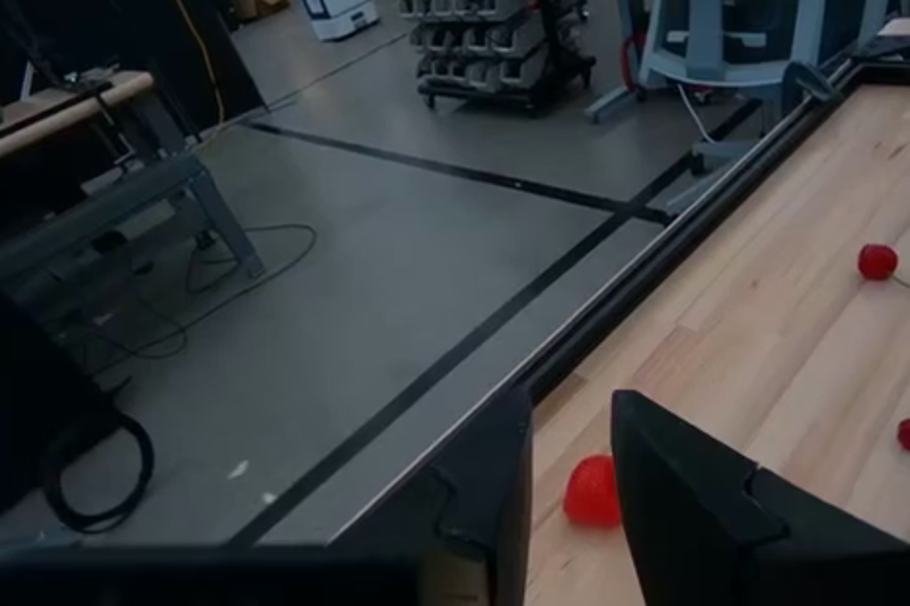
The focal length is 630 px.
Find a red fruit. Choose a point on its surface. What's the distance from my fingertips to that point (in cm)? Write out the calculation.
Where the fingertips would meet: pixel (573, 423), depth ≈ 11.0 cm
Red fruit: pixel (591, 501), depth ≈ 34.3 cm
Ahead = object depth - fingertip depth = 34.3 - 11.0 = 23.3 cm
Right of the fingertips ≈ 3.2 cm
Down from the fingertips ≈ 8.3 cm
Straight-line distance = sqrt(ahead^2 + right^2 + down^2) = sqrt(23.3^2 + 3.2^2 + 8.3^2) = 24.9 cm
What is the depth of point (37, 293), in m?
2.50
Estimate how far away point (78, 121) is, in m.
2.05
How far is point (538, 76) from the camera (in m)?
3.19
